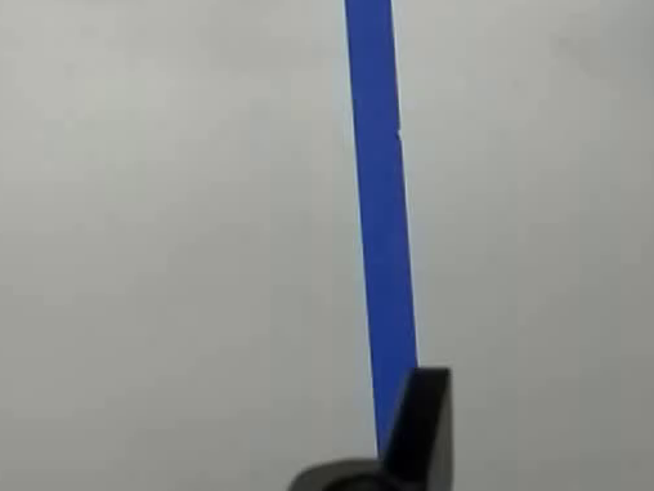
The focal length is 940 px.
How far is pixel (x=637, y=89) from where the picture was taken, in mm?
approx. 441 millimetres
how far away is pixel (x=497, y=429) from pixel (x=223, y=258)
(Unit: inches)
approx. 6.4 inches
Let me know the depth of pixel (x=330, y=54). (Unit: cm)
approx. 48.6 centimetres
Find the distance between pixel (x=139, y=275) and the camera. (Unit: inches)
approx. 20.2 inches
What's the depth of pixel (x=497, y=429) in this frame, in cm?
approx. 45.5 centimetres
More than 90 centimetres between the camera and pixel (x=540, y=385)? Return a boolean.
false
